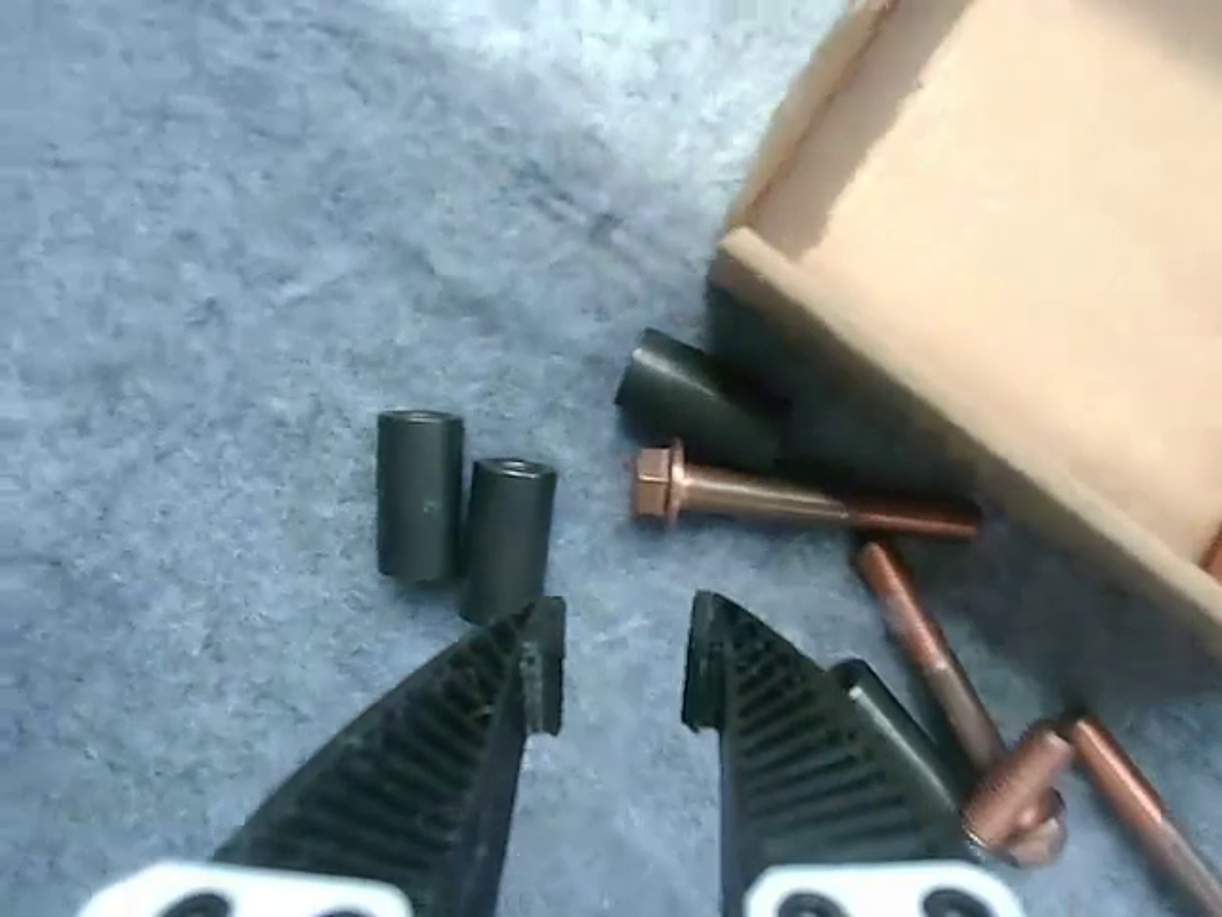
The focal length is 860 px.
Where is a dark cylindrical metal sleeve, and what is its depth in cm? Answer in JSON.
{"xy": [510, 488], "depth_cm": 17.8}
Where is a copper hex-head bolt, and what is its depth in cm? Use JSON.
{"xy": [1016, 784], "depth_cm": 17.6}
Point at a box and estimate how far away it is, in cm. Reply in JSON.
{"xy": [978, 209], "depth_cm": 18.1}
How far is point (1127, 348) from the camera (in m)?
0.18
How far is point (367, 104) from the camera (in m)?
0.19
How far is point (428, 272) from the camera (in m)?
0.19
